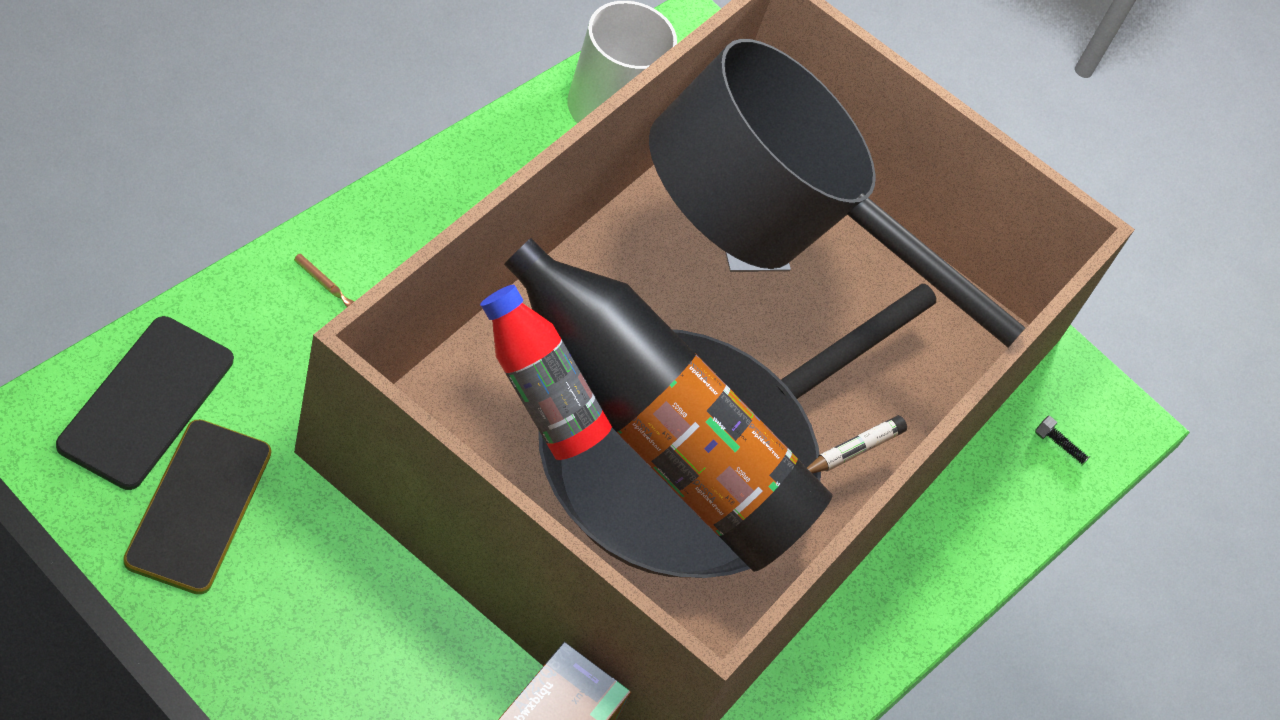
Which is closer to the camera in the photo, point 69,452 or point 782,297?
point 69,452

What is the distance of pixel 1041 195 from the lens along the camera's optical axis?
1.837 metres

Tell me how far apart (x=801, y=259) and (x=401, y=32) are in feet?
3.671

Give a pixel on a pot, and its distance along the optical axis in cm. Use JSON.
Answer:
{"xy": [765, 191], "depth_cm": 166.2}

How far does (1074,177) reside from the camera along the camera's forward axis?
3.001 m

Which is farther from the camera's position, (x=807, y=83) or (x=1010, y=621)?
(x=1010, y=621)

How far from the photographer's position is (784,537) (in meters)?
1.616

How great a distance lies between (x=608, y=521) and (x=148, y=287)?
1035 mm

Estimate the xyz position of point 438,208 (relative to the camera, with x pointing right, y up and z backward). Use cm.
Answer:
(-18.0, 13.5, -187.0)

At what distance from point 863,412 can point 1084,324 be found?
3.576 feet

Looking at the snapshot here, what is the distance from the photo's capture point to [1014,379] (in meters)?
1.811

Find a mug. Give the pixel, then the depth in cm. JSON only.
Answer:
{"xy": [624, 43], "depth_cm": 196.6}

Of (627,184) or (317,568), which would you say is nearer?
(317,568)

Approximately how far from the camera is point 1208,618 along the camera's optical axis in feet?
8.605

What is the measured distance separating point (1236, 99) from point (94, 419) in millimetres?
2059

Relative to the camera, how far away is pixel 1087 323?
285.2cm

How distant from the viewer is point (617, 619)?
152.2 cm

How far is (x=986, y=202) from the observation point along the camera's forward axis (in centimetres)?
188.4

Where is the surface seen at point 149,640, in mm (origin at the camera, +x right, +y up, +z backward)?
(-370, -212, -1580)
